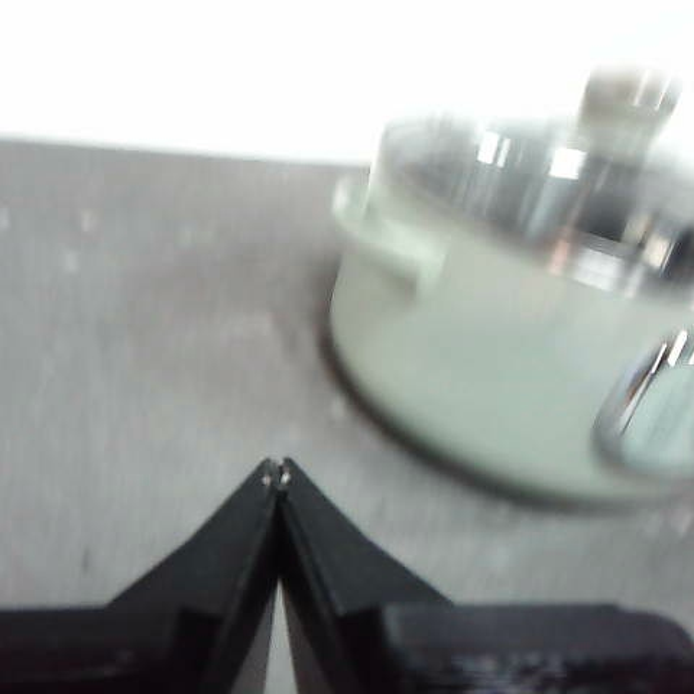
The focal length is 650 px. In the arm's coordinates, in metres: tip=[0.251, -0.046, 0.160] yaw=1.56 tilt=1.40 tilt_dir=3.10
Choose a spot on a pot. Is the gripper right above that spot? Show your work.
Pot: pixel (527, 363)
Going straight down, the gripper lands: below the image
Gap right in the image: about 0.126 m
Gap up in the image: about 0.159 m
Image right, in the arm's axes = (cos(yaw), sin(yaw)) = (cos(1.56), sin(1.56)) = (0.011, 1.000)
Image up, in the arm's axes = (-sin(yaw), cos(yaw)) = (-1.000, 0.011)
Move = gap right * image right + gap up * image up = 0.126 * (0.011, 1.000) + 0.159 * (-1.000, 0.011) = (-0.158, 0.128) m
Goal = tip + move = (0.251, -0.046) + (-0.158, 0.128) = (0.093, 0.082) m
Distance to move = sqrt((-0.158)^2 + 0.128^2) = 0.203 m
Lined up (within 0.02 m)? 0.203 >= 0.02, so no
